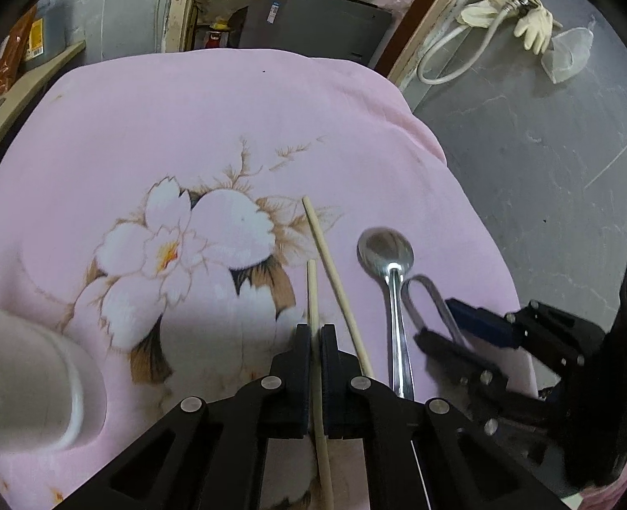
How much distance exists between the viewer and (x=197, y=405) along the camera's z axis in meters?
0.06

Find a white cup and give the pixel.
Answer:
(39, 386)

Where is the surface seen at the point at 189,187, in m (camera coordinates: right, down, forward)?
(-0.072, -0.040, 0.134)

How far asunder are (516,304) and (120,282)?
30.6 centimetres

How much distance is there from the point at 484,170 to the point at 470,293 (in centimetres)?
67.7

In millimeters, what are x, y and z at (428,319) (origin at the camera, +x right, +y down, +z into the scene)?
(73, 40, 146)

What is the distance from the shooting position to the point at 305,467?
8.4cm

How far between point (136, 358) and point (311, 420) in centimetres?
8.3

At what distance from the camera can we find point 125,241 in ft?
0.35

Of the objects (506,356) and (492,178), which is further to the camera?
(492,178)

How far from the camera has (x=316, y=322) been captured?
0.405 feet

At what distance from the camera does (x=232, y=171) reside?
150mm

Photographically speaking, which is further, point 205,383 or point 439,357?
point 439,357

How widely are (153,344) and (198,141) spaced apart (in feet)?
0.44

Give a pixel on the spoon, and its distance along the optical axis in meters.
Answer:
(388, 252), 0.155 meters

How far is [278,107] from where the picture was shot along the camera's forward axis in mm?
200

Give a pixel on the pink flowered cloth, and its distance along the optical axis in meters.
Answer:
[227,123], 0.170 meters

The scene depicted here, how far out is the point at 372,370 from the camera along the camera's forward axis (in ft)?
0.40

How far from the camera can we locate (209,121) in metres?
0.17

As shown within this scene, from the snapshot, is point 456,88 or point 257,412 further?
point 456,88
